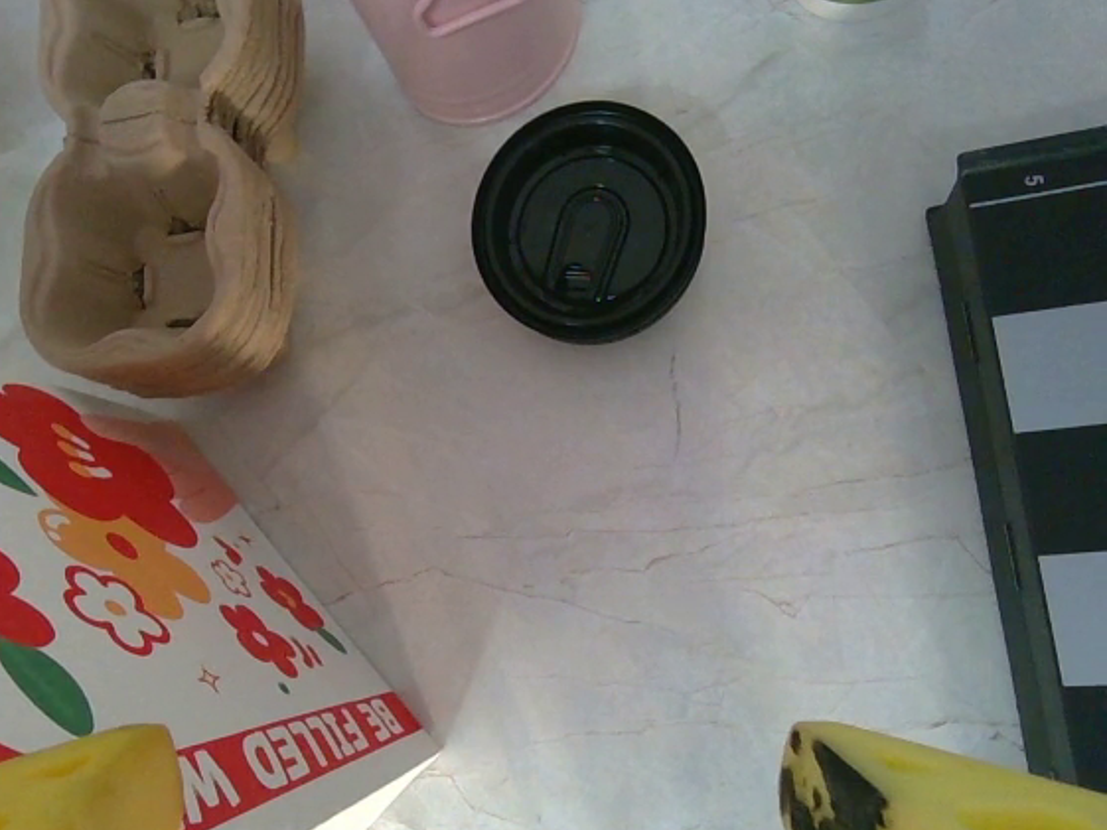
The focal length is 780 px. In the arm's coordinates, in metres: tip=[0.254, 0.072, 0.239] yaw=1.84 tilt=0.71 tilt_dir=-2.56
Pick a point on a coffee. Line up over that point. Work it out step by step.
Coffee: at (589, 221)
Spot straight below the gripper: (624, 673)
Error right in the image ≈ -0.003 m
Error up in the image ≈ 0.179 m
Image right, in the arm's axes = (cos(yaw), sin(yaw)) = (cos(1.84), sin(1.84)) = (-0.266, 0.964)
Image up, in the arm's axes = (-sin(yaw), cos(yaw)) = (-0.964, -0.266)
Move = error right * image right + error up * image up = -0.003 * (-0.266, 0.964) + 0.179 * (-0.964, -0.266) = (-0.172, -0.051) m
Goal = tip + move = (0.254, 0.072) + (-0.172, -0.051) = (0.082, 0.021) m
Distance to move = sqrt((-0.172)^2 + (-0.051)^2) = 0.179 m
Lined up before moving (within 0.02 m)? 0.179 >= 0.02, so no
